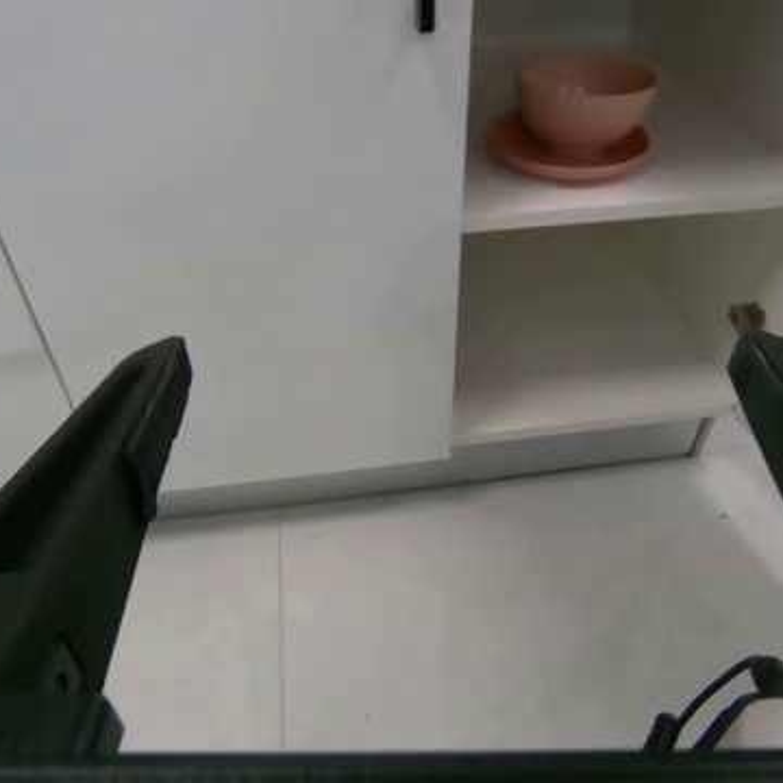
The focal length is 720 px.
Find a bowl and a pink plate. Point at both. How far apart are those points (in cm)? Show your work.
Bowl: pixel (570, 96), depth: about 68.1 cm
Pink plate: pixel (516, 148), depth: about 72.4 cm
Difference across the image: about 5.8 cm
Depth difference = 72.4 - 68.1 = 4.3 cm
Total distance = sqrt(difference across the image^2 + depth difference^2) = sqrt(5.8^2 + 4.3^2) = 7.2 cm
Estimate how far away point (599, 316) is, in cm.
96.2
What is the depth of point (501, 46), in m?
1.030
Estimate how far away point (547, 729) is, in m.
0.704
